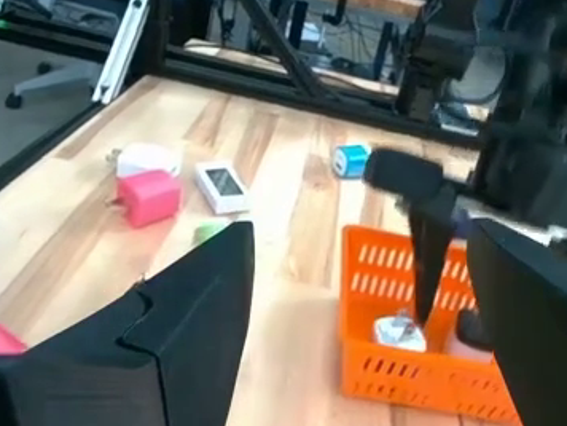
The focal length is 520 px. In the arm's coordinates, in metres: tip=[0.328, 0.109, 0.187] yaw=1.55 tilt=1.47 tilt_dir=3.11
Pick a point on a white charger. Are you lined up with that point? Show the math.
White charger: at (144, 157)
Going straight down, the gripper lands: below the picture
Offset right in the picture ≈ -0.148 m
Offset up in the picture ≈ 0.323 m
Picture right, in the arm's axes = (cos(yaw), sin(yaw)) = (cos(1.55), sin(1.55)) = (0.021, 1.000)
Picture up, in the arm's axes = (-sin(yaw), cos(yaw)) = (-1.000, 0.021)
Move = offset right · picture right + offset up · picture up = -0.148 · (0.021, 1.000) + 0.323 · (-1.000, 0.021) = (-0.326, -0.141) m
Goal = tip + move = (0.328, 0.109) + (-0.326, -0.141) = (0.002, -0.032) m
Length of the move = √((-0.326)² + (-0.141)²) = 0.355 m
Lined up (within 0.02 m)? 0.355 ≥ 0.02, so no
